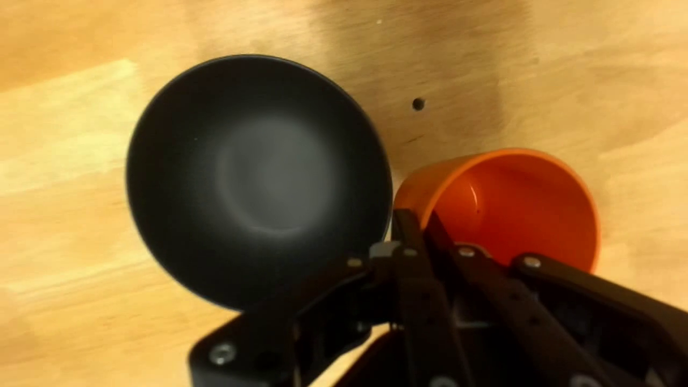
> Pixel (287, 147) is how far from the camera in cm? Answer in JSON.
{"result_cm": 31.0}
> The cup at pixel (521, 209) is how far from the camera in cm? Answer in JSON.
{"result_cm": 20.7}
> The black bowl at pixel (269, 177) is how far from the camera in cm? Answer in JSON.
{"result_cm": 31.7}
